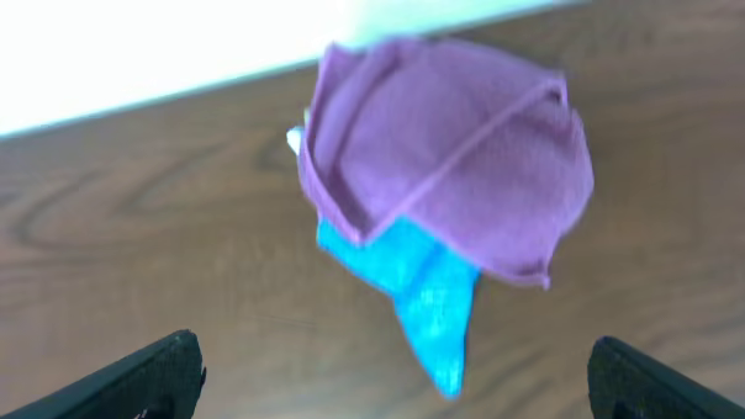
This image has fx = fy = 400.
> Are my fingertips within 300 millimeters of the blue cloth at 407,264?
yes
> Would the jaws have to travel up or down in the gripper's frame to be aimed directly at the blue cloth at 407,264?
down
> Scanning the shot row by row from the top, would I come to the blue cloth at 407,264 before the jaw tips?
yes
